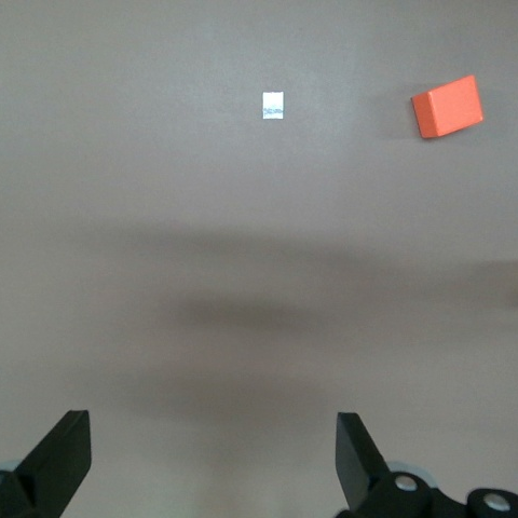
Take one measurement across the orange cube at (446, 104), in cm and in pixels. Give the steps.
Real size ≈ 4.8 cm
Edges: (441, 87), (456, 131)
Apparent size = √((456 - 441)² + (131 - 87)²) = 46 px
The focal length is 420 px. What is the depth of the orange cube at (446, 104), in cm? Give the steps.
Distance from the camera = focal length · real size / apparent size = 420 · 4.8 / 46 = 43.8 cm
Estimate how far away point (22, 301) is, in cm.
56.4
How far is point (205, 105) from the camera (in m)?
0.486
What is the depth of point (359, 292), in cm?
54.4
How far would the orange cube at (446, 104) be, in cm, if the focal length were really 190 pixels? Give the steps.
Distance from the camera = focal length · real size / apparent size = 190 · 4.8 / 46 = 19.8 cm
